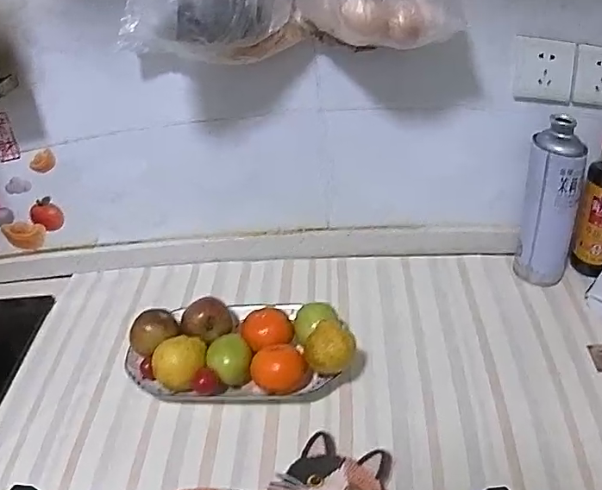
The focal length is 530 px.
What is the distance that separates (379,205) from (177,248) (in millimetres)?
319

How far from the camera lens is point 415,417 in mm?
562

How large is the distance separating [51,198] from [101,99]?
0.653ft

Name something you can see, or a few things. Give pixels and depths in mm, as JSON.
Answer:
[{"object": "sauce bottle", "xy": [598, 213], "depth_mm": 694}, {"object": "oval plate", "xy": [151, 386], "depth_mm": 600}, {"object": "metal can", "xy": [549, 200], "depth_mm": 670}]

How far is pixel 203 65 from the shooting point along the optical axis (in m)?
0.676

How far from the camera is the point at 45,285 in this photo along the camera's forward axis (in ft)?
2.741

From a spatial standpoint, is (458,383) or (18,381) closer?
(458,383)

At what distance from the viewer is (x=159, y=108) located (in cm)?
70.9

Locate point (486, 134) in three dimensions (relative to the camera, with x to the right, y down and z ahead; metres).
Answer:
(0.263, -0.164, 0.718)

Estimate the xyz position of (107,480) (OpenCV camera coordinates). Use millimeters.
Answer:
(-211, 253, 512)

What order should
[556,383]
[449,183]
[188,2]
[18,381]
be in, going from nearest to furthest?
1. [188,2]
2. [556,383]
3. [18,381]
4. [449,183]

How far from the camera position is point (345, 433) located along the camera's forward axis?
0.552 meters

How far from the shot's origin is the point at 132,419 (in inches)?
23.03

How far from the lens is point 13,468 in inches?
20.73

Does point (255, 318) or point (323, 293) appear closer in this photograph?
point (255, 318)

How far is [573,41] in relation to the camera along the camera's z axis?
0.625 meters

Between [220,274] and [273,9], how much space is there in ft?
1.351

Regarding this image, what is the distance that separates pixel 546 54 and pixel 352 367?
49.4 cm
